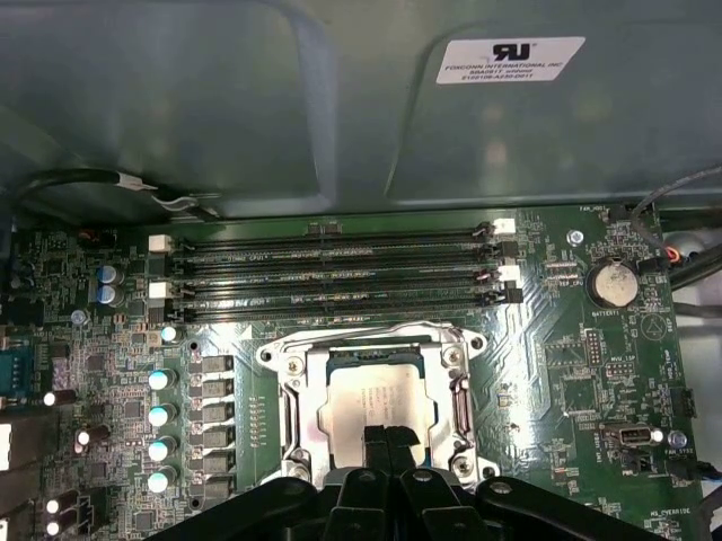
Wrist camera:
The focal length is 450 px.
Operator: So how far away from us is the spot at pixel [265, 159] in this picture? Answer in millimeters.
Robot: 156 mm.
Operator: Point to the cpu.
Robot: [367, 405]
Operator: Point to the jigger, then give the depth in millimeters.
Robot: No jigger in view, so I can't say.
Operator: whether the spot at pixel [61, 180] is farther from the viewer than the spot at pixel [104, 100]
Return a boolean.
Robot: True
